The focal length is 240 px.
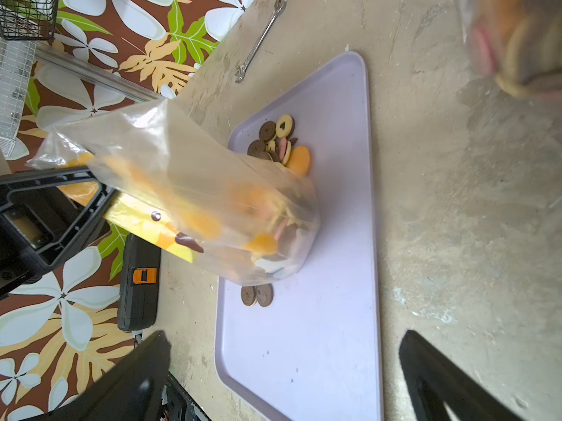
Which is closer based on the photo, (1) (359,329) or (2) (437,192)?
(2) (437,192)

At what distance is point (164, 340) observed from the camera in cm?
9.4

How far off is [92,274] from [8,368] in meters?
0.235

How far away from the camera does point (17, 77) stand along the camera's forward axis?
0.501 metres

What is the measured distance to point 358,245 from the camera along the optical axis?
0.751 ft

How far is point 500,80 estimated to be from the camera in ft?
0.487

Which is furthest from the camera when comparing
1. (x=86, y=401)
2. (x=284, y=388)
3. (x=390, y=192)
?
(x=284, y=388)

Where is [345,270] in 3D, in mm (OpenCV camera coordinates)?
(64, 55, 235)

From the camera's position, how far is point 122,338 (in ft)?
2.354

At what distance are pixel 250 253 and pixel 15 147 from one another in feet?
2.570

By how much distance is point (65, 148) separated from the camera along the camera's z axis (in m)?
0.162

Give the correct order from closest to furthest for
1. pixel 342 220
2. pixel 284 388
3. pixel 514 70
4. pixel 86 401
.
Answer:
pixel 86 401, pixel 514 70, pixel 342 220, pixel 284 388

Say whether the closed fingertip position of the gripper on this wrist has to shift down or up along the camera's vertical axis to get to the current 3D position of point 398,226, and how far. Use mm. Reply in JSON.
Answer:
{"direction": "up", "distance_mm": 38}

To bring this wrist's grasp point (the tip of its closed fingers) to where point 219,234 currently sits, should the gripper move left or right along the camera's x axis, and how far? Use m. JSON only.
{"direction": "left", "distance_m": 0.047}

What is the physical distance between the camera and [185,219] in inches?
6.32

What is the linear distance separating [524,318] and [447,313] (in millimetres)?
41

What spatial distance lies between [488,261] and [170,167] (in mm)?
217

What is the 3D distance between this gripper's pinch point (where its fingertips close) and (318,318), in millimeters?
169

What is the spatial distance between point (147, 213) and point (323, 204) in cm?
17.2

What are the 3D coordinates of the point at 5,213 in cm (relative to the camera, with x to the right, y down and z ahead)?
(-17.9, 0.2, 15.5)

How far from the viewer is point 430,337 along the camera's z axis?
7.06 inches

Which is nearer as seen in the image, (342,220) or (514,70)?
(514,70)

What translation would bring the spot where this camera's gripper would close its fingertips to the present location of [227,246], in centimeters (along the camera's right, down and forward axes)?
(-4.4, -2.4, 9.3)

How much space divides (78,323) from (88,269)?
0.133 m

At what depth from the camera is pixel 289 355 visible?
27.4 cm

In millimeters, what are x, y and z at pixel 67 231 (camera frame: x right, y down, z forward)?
(-150, 13, 167)
